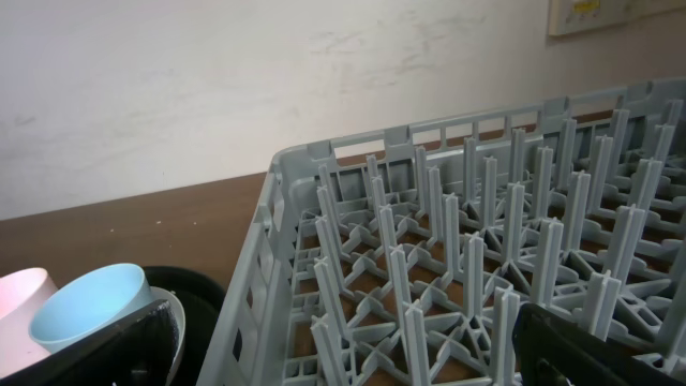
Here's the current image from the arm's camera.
### Relative to the small pink cup seen at (27, 285), is the gripper on the right or the left in this photo?
A. right
B. left
A

### With the gripper not moving, is it right or left that the blue cup seen at (108, 293) must go in the image to align with it?
A. right
B. left
A

